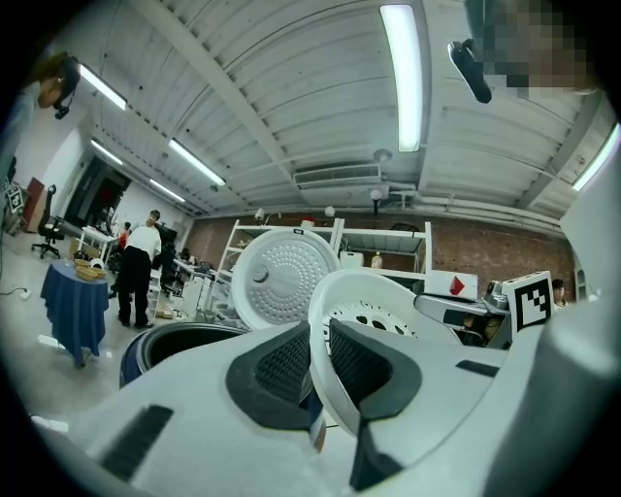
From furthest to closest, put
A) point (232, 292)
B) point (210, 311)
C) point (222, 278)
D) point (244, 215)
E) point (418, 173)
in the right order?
point (244, 215) > point (222, 278) > point (210, 311) > point (418, 173) > point (232, 292)

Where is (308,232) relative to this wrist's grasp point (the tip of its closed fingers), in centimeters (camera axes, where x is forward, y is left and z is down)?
(24.7, 2.8, -9.3)

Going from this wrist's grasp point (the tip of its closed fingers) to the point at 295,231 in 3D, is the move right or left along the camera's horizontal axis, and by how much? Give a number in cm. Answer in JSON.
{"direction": "left", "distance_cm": 6.0}

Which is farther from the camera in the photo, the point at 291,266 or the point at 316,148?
the point at 316,148

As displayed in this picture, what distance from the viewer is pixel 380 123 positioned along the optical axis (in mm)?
1219

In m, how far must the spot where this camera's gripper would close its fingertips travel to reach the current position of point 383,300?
0.108

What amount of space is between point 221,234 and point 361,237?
149.81 inches

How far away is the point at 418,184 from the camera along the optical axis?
5.444 ft

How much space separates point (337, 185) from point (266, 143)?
1130 millimetres

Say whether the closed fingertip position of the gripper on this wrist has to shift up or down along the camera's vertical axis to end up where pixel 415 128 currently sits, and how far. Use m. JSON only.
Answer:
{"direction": "up", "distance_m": 1.043}

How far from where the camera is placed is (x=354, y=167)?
1.679 m

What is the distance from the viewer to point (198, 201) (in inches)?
154.55

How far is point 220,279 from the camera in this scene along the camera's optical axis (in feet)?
6.825

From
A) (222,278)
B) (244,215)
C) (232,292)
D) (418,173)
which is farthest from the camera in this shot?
(244,215)

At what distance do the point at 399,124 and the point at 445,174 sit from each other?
4.037 feet

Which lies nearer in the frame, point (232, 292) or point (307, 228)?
point (232, 292)

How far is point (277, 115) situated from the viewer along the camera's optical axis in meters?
1.358

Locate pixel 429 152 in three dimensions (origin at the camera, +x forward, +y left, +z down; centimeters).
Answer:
(117.3, -120.9, -102.6)

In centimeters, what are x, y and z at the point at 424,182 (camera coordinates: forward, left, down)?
(156.0, -140.6, -86.6)

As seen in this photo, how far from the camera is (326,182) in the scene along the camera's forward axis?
6.623 feet

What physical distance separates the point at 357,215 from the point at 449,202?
1369 millimetres

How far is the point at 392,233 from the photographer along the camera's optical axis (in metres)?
1.409

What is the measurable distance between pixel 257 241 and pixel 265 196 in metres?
3.273

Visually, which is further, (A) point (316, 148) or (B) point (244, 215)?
(B) point (244, 215)

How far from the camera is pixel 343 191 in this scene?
202.9 centimetres

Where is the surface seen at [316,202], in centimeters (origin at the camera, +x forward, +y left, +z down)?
(246.2, -0.9, -79.5)

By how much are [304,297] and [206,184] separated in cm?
432.0
